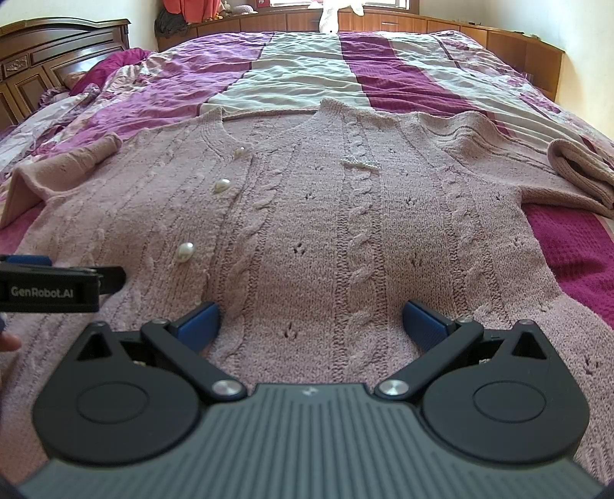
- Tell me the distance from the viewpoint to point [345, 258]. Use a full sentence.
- Along the camera's viewing axis, point [345, 258] is 15.6 centimetres out.
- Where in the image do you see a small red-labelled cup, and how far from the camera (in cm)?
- I'd need a view that shows the small red-labelled cup, and this one doesn't.
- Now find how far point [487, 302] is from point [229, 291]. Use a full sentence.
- The straight-line distance between point [229, 291] and point [487, 302] is 13.6 centimetres.
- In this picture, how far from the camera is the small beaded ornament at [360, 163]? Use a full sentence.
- The small beaded ornament at [360, 163] is at a depth of 23.7 centimetres.
